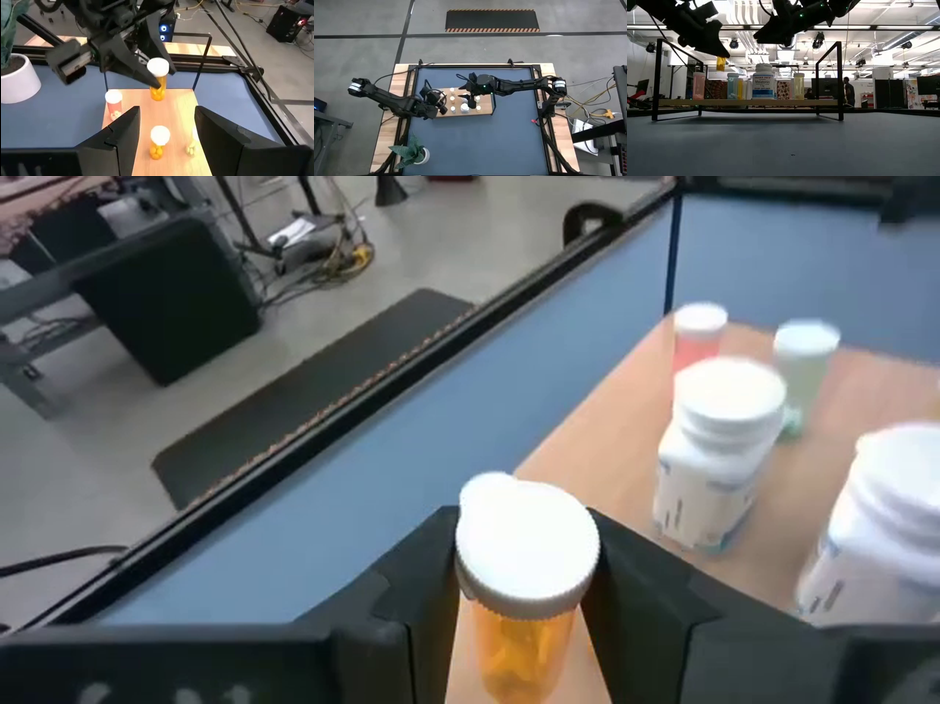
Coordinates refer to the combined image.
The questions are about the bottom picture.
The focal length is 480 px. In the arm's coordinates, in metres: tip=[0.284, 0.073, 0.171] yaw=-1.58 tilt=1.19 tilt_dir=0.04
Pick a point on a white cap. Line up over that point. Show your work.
White cap: pixel (525, 561)
Spot straight below the gripper: (518, 526)
Error right in the image ≈ 0.000 m
Error up in the image ≈ -0.021 m
Image right, in the arm's axes = (cos(yaw), sin(yaw)) = (cos(-1.58), sin(-1.58)) = (-0.009, -1.000)
Image up, in the arm's axes = (-sin(yaw), cos(yaw)) = (1.000, -0.009)
Move = error right × image right + error up × image up = 0.000 × (-0.009, -1.000) + (-0.021) × (1.000, -0.009) = (-0.021, 0.000) m
New position = tip + move = (0.284, 0.073) + (-0.021, 0.000) = (0.263, 0.073) m
Distance to move = √((-0.021)² + 0.000²) = 0.021 m
Already lined up (within 0.02 m)? 0.021 ≥ 0.02, so no
